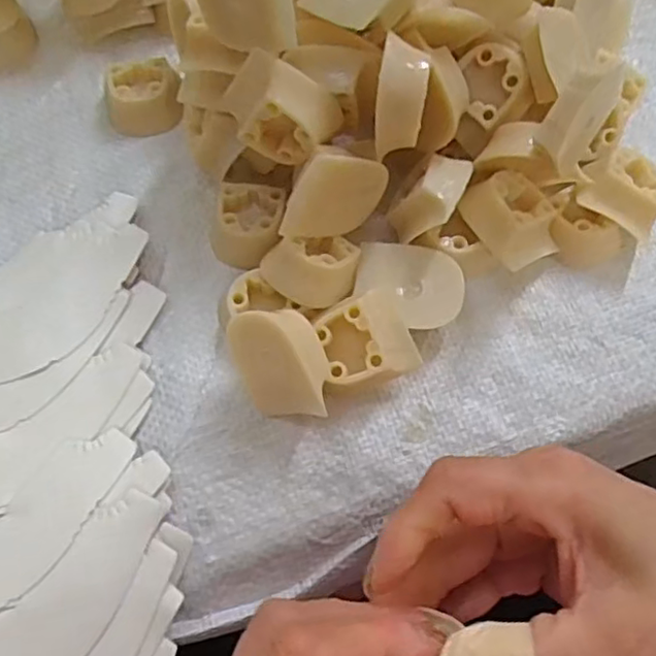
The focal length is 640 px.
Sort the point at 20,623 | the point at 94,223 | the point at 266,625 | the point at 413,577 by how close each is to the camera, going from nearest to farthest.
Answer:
the point at 266,625
the point at 413,577
the point at 20,623
the point at 94,223

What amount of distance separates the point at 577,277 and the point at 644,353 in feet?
0.145

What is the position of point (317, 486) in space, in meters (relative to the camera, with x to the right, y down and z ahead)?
(-0.004, 0.064, 0.260)

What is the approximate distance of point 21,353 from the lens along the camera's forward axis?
0.266 m

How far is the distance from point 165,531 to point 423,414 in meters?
0.114

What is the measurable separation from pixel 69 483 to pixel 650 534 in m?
0.201

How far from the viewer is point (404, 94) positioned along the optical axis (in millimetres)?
240

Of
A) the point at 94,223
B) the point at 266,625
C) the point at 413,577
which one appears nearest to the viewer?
the point at 266,625

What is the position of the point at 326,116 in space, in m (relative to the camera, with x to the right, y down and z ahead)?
(-0.001, -0.085, 0.257)

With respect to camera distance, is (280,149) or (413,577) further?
(280,149)

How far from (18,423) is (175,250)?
0.330ft

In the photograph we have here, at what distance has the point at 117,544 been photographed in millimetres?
239

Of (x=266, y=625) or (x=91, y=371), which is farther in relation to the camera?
(x=91, y=371)

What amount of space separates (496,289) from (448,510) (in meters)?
0.138

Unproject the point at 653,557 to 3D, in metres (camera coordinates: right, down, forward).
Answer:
(0.089, 0.062, 0.174)

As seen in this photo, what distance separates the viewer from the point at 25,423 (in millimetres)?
256

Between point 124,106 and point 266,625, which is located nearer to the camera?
point 266,625

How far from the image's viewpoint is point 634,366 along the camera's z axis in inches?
11.04

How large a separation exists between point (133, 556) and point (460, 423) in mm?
140

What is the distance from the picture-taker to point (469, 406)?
273mm

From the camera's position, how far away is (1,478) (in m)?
0.248

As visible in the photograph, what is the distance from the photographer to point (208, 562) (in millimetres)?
248

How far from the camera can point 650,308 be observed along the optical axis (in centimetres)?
29.2
